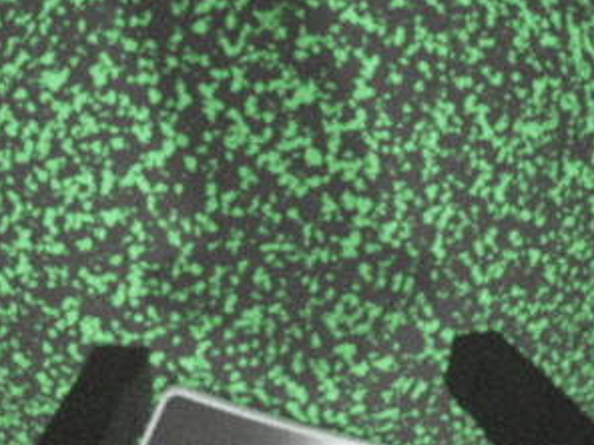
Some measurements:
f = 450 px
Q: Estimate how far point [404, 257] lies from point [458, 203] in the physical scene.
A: 4.1 cm.
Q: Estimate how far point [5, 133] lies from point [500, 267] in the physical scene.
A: 27.9 cm.
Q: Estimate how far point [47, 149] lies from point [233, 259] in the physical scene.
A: 10.9 cm.
